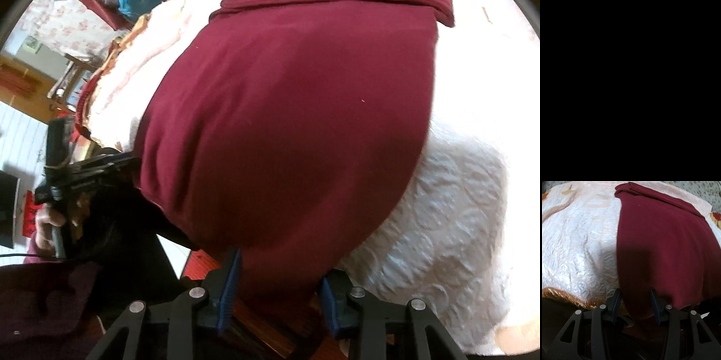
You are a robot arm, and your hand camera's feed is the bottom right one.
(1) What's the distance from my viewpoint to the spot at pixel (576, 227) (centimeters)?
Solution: 13
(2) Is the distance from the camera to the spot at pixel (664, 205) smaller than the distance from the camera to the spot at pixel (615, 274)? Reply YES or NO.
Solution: NO
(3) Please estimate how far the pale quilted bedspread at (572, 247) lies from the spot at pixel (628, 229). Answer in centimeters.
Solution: 10
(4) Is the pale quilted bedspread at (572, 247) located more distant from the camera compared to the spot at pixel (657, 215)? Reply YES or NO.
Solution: NO
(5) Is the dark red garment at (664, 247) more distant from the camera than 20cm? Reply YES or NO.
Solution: NO
